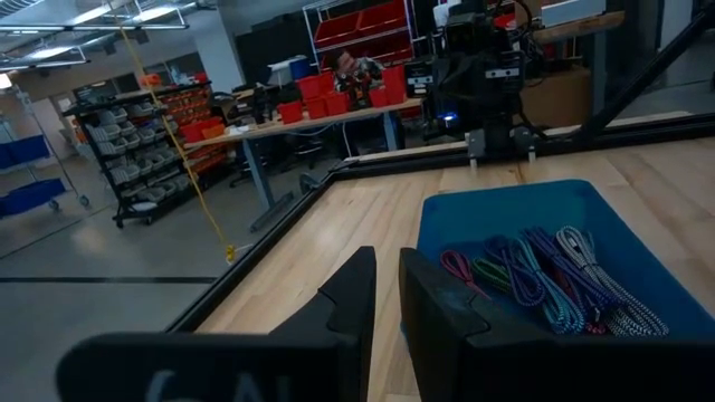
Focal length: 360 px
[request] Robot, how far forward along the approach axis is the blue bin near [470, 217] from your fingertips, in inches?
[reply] 12.2 in in the pointing direction.
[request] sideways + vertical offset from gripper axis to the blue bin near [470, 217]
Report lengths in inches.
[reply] Go 4.8 in right and 4.3 in down.
